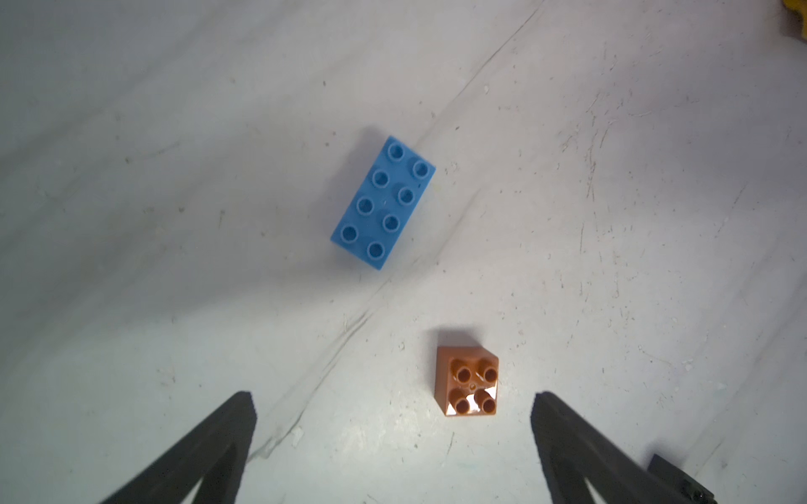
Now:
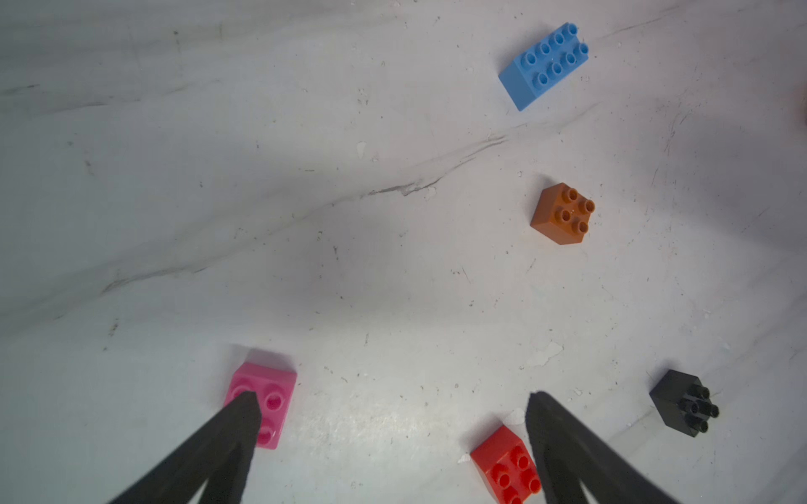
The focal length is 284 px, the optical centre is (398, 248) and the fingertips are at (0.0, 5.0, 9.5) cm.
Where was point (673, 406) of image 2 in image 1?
out of view
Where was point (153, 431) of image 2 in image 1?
out of view
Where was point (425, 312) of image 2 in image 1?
out of view
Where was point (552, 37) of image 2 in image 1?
[371, 180]
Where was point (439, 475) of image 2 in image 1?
out of view
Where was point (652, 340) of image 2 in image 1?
[626, 435]
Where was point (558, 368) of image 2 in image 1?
out of view
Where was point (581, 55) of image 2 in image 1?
[419, 180]
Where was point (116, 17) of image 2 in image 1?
out of view
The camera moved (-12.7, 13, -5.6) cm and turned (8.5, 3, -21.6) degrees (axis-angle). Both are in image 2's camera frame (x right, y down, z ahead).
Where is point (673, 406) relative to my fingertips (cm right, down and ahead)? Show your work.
Same point in image 1: out of view, so can't triangulate
Depth ≈ 22.1 cm
Right of the camera ≈ 21.6 cm
Down from the camera ≈ 11.6 cm
From the fingertips = (right, down, depth) - fingertips = (21.6, 11.6, 22.1) - (0.0, 5.0, 9.5) = (21.6, 6.6, 12.6) cm
Between the fingers? no
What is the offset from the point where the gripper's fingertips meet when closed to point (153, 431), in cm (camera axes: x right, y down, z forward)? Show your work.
Same point in image 1: out of view, so can't triangulate
Depth ≈ 15.0 cm
Right of the camera ≈ -13.0 cm
Down from the camera ≈ 9.1 cm
From the fingertips = (right, down, depth) - fingertips = (-13.0, 9.1, 15.0) - (0.0, 5.0, 9.5) = (-13.0, 4.1, 5.5) cm
Between the fingers? no
